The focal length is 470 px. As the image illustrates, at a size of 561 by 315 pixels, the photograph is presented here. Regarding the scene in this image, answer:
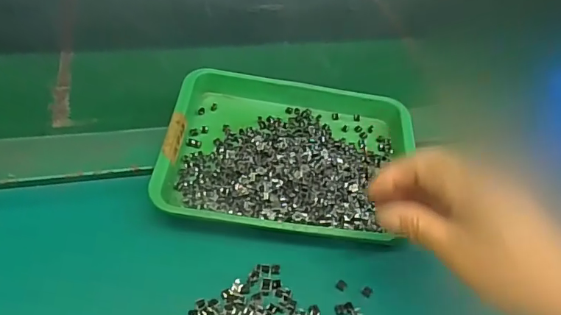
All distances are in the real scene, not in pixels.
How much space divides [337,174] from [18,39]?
1.287 feet

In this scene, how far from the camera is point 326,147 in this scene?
41.9cm

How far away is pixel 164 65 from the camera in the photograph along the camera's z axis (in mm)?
525

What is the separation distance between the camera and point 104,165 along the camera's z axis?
0.400 meters

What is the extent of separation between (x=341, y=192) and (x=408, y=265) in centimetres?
7.7

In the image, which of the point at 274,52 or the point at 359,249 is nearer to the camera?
the point at 359,249

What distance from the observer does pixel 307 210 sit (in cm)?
36.3

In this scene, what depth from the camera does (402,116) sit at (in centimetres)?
44.7

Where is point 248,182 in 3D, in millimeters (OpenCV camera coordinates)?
(-26, 21, 378)

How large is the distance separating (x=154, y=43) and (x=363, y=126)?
0.875ft

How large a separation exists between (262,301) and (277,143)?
0.144m

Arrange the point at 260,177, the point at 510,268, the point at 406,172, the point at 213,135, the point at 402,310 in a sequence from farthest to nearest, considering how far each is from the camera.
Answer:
the point at 213,135, the point at 260,177, the point at 402,310, the point at 406,172, the point at 510,268

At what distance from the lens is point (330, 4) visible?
661 millimetres

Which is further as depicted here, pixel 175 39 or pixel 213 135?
pixel 175 39

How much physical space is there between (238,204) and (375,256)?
111 millimetres

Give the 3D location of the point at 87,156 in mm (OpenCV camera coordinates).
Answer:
(-167, -1, 404)

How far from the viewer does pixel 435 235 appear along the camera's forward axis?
0.267 metres

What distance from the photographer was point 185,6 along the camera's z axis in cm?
60.5

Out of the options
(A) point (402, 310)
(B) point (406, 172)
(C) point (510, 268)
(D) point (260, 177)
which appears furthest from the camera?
(D) point (260, 177)

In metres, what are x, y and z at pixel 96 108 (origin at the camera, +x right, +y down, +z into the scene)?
(-0.182, -0.049, 0.463)

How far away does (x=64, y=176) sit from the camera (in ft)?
1.241

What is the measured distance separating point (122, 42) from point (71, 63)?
6.7 cm

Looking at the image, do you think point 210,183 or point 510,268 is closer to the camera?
point 510,268
